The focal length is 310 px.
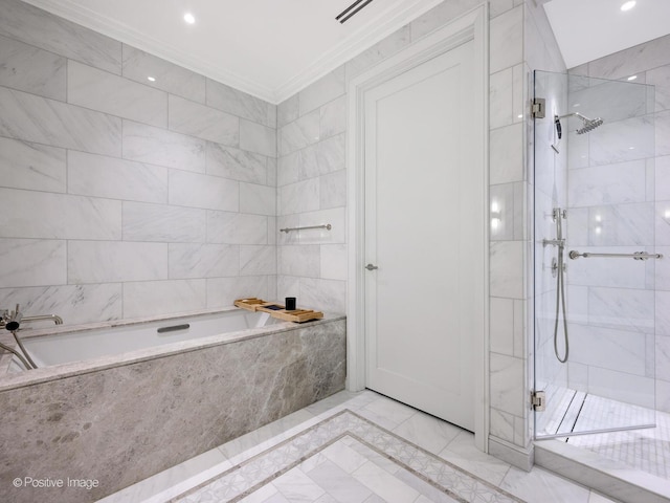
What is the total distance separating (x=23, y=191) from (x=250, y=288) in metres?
1.60

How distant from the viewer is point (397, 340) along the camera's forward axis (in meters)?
2.12

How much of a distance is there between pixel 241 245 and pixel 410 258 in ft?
4.92

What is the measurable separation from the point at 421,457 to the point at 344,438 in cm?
41

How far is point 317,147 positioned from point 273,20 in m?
0.88

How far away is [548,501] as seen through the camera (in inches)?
49.7

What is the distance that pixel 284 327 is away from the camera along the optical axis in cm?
195

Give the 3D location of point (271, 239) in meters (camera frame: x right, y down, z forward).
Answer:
(-0.60, -0.11, 2.94)

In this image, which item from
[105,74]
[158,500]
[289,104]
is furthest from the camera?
[289,104]

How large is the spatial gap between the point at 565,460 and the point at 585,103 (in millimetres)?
1845

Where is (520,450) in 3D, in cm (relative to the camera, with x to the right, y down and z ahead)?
(87, 93, 146)

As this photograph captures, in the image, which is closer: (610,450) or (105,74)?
(610,450)

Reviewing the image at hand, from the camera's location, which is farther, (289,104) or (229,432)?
(289,104)

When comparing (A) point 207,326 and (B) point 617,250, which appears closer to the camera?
(B) point 617,250

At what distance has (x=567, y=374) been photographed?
1.83 metres

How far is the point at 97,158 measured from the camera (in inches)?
79.4

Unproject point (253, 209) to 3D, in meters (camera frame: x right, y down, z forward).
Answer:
(-0.74, -0.38, 2.81)

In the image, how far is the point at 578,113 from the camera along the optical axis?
176 cm

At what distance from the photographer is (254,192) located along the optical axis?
2.82 metres

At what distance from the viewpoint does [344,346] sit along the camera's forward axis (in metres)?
2.30

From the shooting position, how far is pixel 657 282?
6.24 feet

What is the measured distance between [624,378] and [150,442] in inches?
97.4

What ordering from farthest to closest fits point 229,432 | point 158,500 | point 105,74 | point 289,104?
point 289,104
point 105,74
point 229,432
point 158,500
